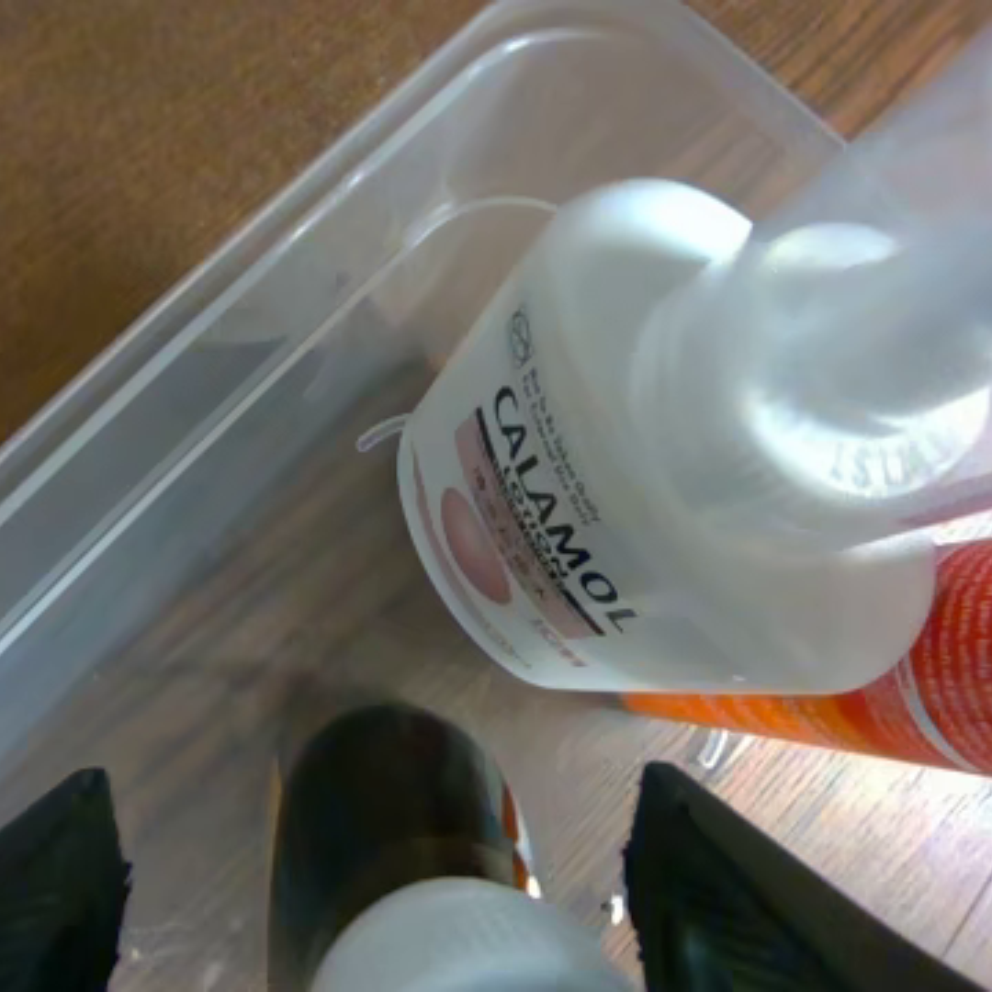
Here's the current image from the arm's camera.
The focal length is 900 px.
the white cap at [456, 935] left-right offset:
0.7 centimetres right
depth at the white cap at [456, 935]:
7.0 centimetres
